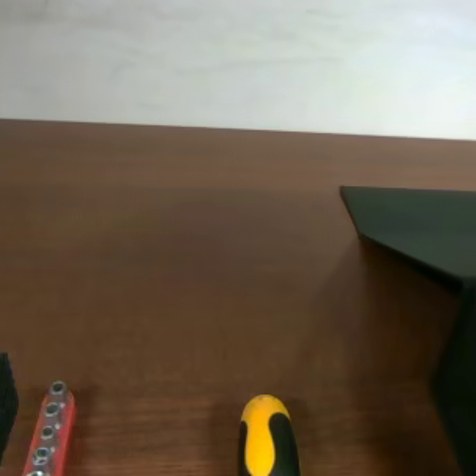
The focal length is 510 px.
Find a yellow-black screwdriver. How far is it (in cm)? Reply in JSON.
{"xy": [268, 450], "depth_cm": 23.4}
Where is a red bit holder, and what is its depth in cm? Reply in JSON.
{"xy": [57, 418], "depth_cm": 25.4}
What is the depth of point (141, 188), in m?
0.49
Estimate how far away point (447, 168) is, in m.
0.60
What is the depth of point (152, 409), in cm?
28.2
